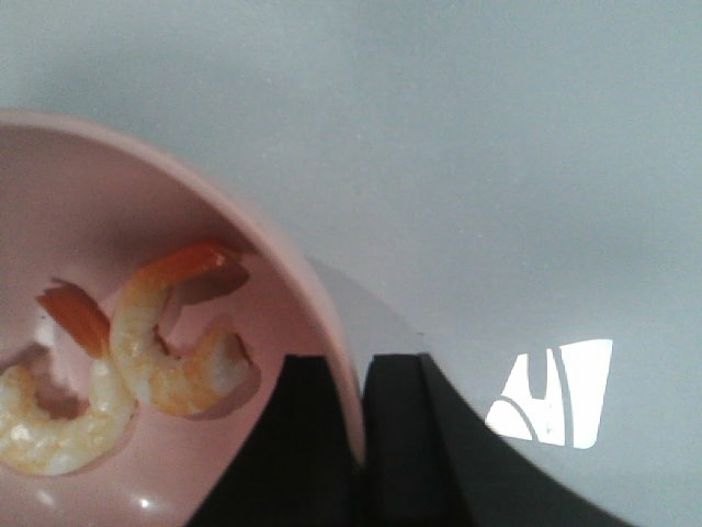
The range from the camera to the spot at pixel [608, 154] is 14.0cm.
The range from the camera to the spot at pixel [679, 355] is 14.6cm.
The range from the camera to the spot at pixel [299, 273] is 15.6cm.
